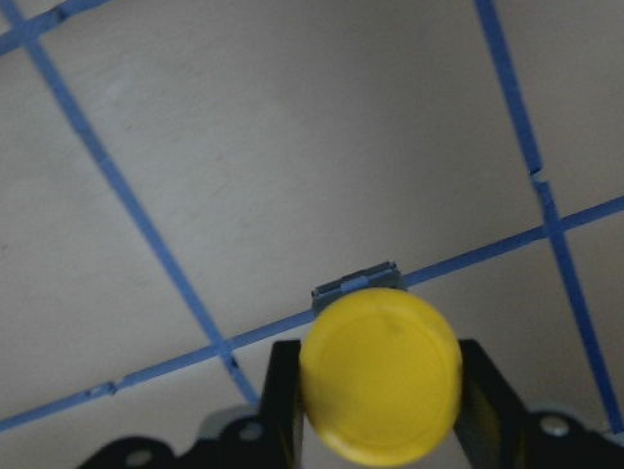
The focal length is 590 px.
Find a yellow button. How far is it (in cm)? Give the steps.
Location: (378, 352)
Endpoints: (300, 377), (459, 377)
Apparent size = 459 - 300 = 159 px
Actual size: about 3.7 cm
Depth = focal length * actual size / apparent size = 590 * 3.7 / 159 = 13.7 cm
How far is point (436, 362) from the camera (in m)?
0.14
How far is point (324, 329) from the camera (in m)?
0.14
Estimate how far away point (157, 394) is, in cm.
44.4
